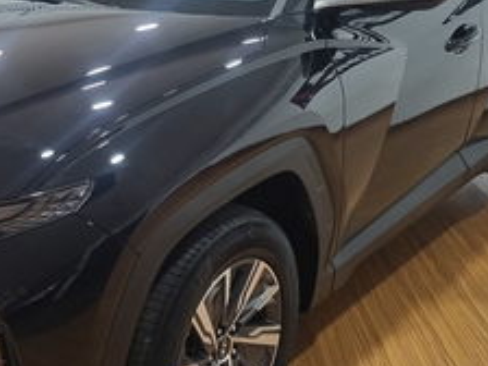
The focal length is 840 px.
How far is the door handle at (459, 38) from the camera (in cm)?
278.2
